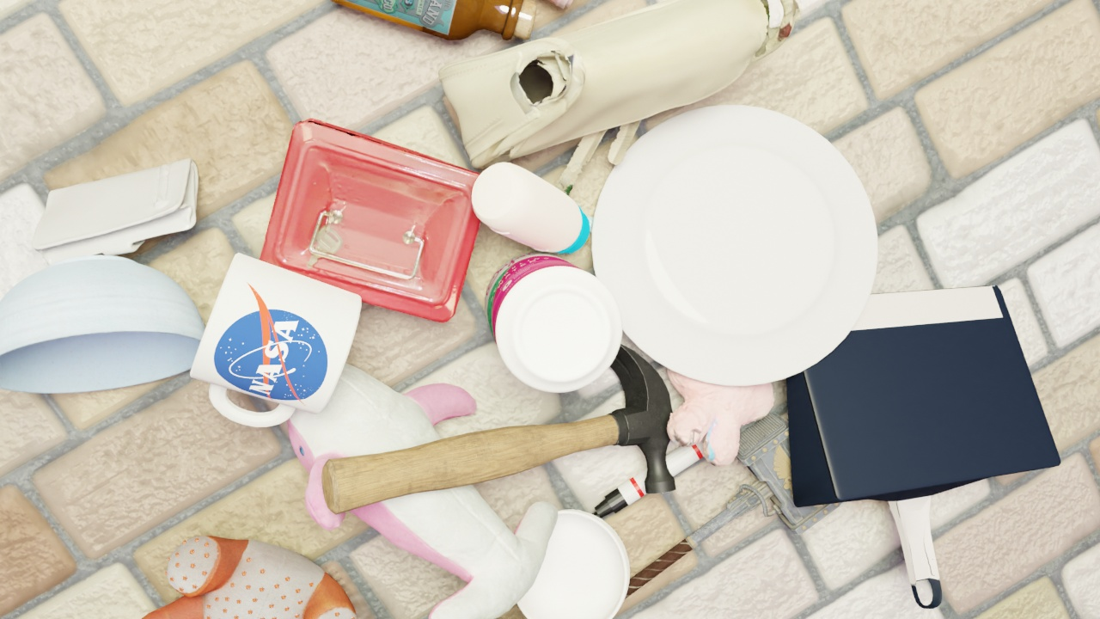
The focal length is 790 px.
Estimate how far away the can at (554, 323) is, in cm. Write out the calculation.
Edges: (552, 255), (552, 392)
True size ≈ 10.6 cm
Size in the image = 392 - 255 = 137 px
Depth = focal length × true size / size in the image = 790 × 10.6 / 137 = 61.1 cm
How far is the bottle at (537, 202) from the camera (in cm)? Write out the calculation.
Edges: (474, 182), (587, 239)
True size ≈ 10.0 cm
Size in the image = √((587 - 474)² + (239 - 182)²) = 127 px
Depth = focal length × true size / size in the image = 790 × 10.0 / 127 = 62.2 cm
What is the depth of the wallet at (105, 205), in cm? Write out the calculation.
Edges: (33, 234), (196, 196)
True size ≈ 12.8 cm
Size in the image = √((196 - 33)² + (234 - 196)²) = 167 px
Depth = focal length × true size / size in the image = 790 × 12.8 / 167 = 60.6 cm
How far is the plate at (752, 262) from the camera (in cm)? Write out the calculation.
Edges: (592, 245), (877, 245)
True size ≈ 23.9 cm
Size in the image = 877 - 592 = 285 px
Depth = focal length × true size / size in the image = 790 × 23.9 / 285 = 66.2 cm
